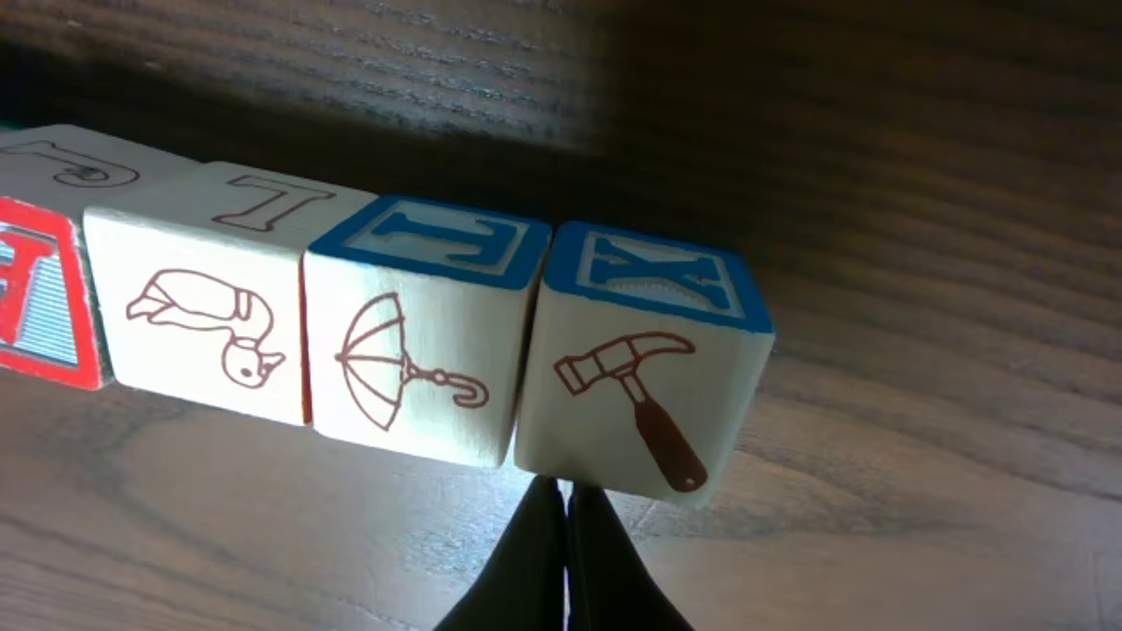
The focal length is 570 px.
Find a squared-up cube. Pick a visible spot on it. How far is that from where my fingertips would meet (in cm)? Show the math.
Where the fingertips would meet: pixel (554, 521), depth ≈ 9.5 cm
Squared-up cube: pixel (653, 339), depth ≈ 7.2 cm
Ahead = object depth - fingertip depth = 7.2 - 9.5 = -2.3 cm
Right of the fingertips ≈ 1.3 cm
Down from the fingertips ≈ -3.2 cm
Straight-line distance = sqrt(ahead^2 + right^2 + down^2) = sqrt((-2.3)^2 + 1.3^2 + (-3.2)^2) = 4.1 cm
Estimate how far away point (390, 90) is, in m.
0.093
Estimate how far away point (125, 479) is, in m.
0.143
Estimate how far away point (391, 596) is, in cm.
14.9
